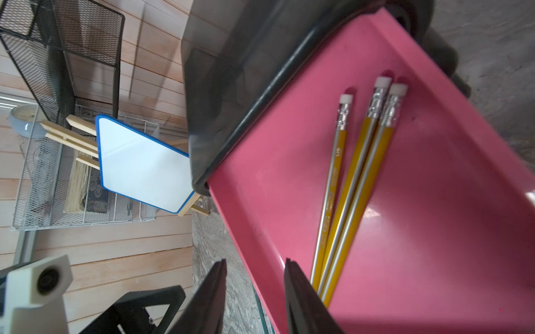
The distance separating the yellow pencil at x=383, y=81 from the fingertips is 113 mm.
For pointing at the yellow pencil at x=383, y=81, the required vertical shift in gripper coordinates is up.
